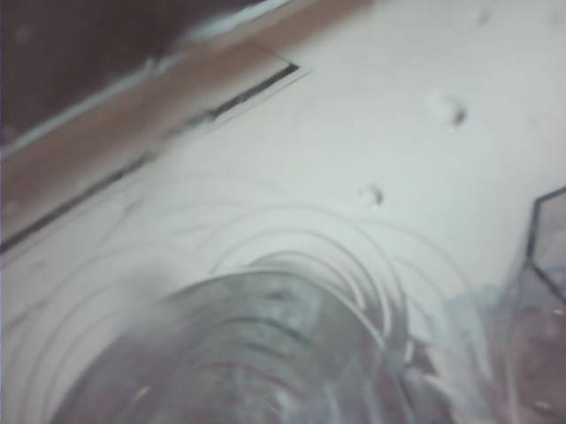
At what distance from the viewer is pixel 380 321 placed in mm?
258

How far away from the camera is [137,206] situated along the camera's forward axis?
345mm

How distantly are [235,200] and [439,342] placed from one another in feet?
0.601

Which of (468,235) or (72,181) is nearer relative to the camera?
(468,235)

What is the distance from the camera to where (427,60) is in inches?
16.07

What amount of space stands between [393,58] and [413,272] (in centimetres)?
25.7

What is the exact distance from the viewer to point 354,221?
296 mm

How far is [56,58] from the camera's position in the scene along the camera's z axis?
1.305 ft

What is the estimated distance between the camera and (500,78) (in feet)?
1.215

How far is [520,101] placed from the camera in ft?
1.132

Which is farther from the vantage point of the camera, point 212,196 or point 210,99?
point 210,99

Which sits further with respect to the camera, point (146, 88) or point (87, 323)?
point (146, 88)

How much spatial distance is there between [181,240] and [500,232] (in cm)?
22.9

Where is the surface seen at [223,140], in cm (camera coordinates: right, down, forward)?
(-6.4, -6.9, 38.3)

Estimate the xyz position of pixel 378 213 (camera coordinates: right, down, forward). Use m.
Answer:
(0.065, 0.000, 0.296)

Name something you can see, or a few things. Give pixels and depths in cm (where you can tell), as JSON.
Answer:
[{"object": "mug", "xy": [545, 291]}, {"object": "bottle", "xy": [257, 354], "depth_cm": 24.7}]

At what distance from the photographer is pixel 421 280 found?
260 millimetres

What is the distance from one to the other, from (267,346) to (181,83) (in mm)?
331
